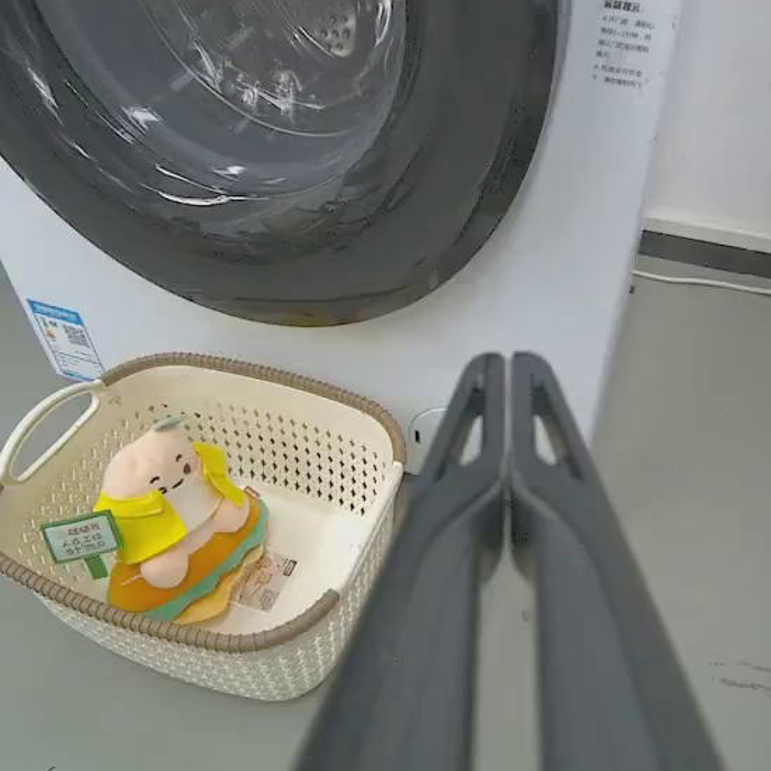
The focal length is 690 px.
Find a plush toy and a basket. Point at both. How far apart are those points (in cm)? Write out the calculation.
Plush toy: pixel (191, 520), depth: about 55.4 cm
Basket: pixel (309, 440), depth: about 65.2 cm
Gap across the image: about 8.6 cm
Depth gap = 65.2 - 55.4 = 9.8 cm
Distance = sqrt(gap across the image^2 + depth gap^2) = sqrt(8.6^2 + 9.8^2) = 13.0 cm
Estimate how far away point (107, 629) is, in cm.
48.5
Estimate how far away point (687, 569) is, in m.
0.667
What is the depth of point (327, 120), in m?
0.524
